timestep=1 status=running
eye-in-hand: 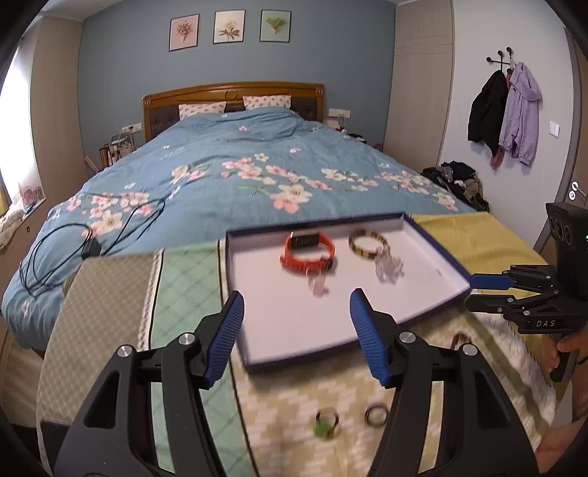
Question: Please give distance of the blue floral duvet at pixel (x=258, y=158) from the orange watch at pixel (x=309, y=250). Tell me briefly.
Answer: About 0.65 m.

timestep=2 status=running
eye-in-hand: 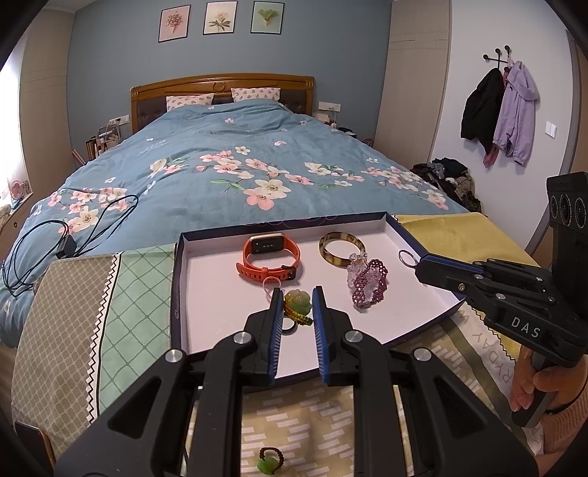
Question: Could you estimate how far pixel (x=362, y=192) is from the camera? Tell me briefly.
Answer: Depth: 0.64 m.

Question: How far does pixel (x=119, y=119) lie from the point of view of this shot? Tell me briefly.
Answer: Roughly 1.49 m.

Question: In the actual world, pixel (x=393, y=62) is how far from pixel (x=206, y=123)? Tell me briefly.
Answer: 2.09 m or so.

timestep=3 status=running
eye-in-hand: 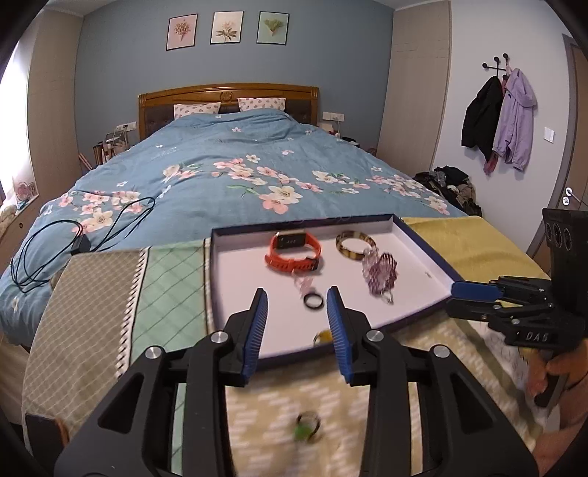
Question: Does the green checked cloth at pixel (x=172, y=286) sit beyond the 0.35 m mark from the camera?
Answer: no

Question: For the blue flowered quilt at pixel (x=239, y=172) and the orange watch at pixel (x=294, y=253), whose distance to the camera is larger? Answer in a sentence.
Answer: The farther one is the blue flowered quilt.

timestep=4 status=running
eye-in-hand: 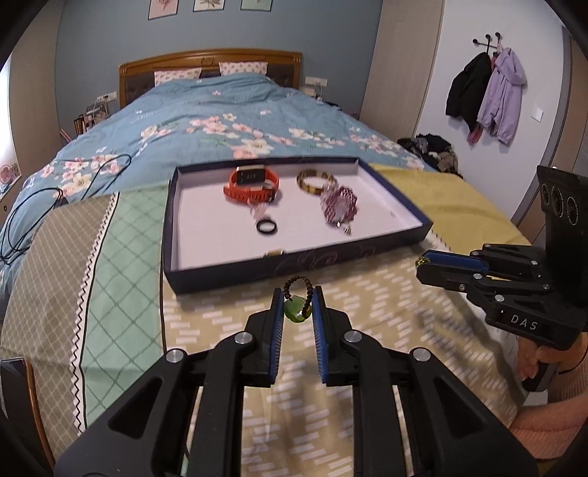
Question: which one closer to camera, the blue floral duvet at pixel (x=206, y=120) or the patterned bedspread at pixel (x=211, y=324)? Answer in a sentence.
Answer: That's the patterned bedspread.

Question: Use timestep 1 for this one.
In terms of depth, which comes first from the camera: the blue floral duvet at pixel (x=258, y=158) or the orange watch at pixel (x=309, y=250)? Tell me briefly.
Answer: the orange watch

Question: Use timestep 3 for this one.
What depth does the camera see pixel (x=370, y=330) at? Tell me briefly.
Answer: Looks like 0.08 m.

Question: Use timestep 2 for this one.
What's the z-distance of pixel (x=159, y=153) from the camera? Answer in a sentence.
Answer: The camera is 0.74 m from pixel (x=159, y=153).

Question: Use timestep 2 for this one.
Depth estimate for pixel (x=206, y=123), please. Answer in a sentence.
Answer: I'd say 1.19 m.

